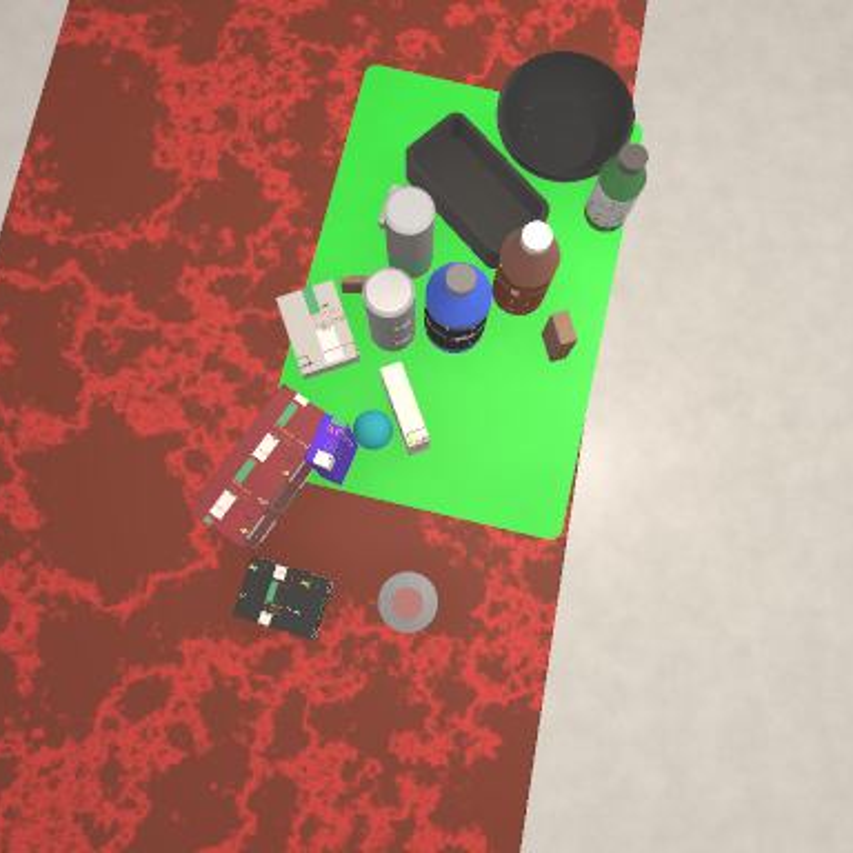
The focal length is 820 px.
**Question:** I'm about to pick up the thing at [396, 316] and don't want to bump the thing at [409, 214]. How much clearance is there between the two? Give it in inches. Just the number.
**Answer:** 1.5

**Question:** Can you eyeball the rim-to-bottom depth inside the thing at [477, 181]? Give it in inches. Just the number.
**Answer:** 1.7

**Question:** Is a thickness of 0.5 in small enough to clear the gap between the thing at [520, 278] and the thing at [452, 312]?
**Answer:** Yes

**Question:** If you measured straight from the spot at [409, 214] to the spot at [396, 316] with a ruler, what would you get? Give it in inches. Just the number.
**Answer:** 4.3

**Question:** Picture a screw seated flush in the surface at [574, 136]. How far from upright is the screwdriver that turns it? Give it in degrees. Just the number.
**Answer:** 0

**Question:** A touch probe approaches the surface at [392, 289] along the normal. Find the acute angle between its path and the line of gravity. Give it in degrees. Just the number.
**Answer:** 0

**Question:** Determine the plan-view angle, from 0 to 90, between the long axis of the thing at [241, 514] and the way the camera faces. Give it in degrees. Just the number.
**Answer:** 32

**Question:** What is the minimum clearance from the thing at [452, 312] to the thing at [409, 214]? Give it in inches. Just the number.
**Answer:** 1.3

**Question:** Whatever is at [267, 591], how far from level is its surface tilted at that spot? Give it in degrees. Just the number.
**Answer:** 0

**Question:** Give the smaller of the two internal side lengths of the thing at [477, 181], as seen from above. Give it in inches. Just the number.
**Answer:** 3.0

